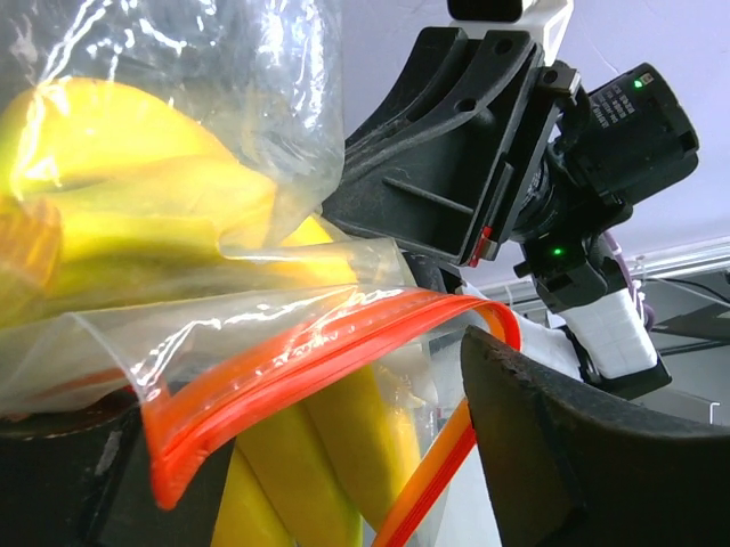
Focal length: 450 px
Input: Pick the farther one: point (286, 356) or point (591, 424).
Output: point (286, 356)
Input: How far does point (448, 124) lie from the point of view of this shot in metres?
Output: 0.17
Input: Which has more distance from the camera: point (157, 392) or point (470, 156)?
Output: point (470, 156)
